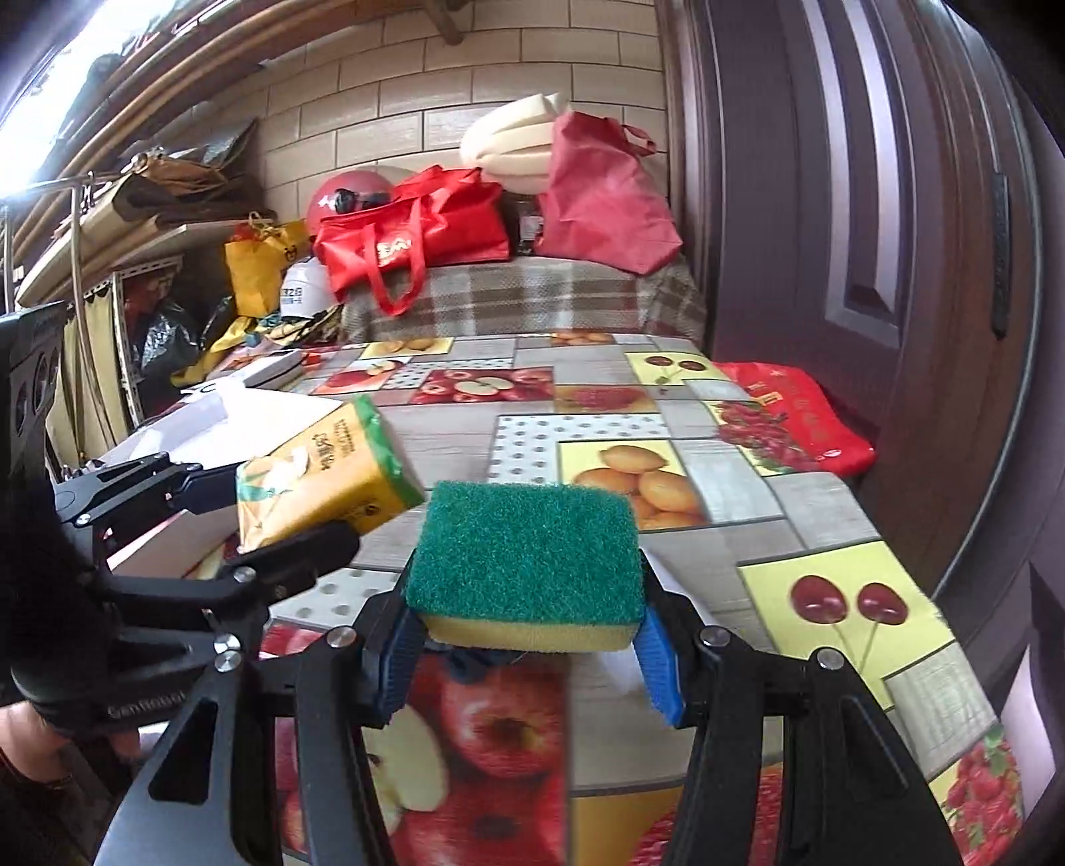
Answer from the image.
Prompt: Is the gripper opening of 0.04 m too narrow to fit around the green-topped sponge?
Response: yes

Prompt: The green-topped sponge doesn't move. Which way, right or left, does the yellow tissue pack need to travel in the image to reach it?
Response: right

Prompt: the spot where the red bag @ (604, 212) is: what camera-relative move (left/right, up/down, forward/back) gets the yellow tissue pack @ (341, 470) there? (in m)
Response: 0.201 m right, 0.434 m up, 0.504 m forward

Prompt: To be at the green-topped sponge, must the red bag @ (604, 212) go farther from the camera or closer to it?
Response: closer

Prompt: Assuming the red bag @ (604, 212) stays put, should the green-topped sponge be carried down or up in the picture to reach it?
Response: up

